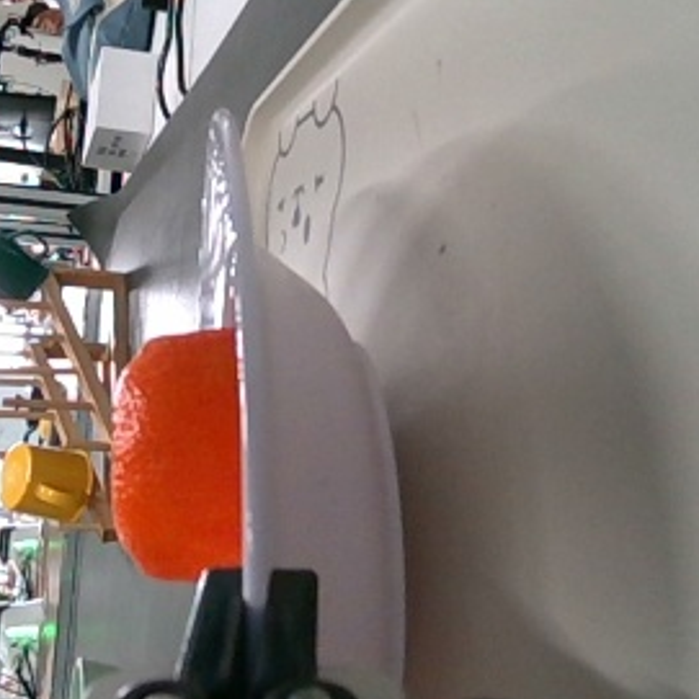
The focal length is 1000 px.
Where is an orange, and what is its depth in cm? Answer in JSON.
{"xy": [181, 455], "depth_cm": 21.9}
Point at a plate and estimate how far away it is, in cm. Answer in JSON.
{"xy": [336, 444], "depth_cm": 18.0}
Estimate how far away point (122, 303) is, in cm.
109.3
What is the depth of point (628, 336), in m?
0.160
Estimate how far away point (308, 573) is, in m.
0.151
